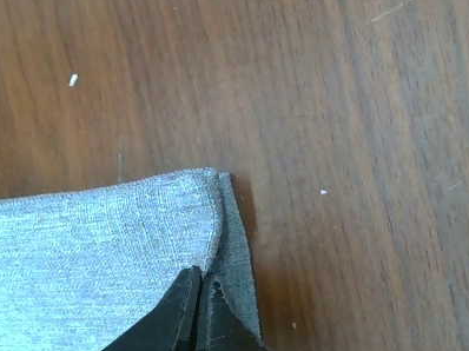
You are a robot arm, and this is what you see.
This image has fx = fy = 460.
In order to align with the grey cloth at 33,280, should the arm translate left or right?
left
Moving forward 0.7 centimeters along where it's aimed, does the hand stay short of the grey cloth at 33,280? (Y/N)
Y
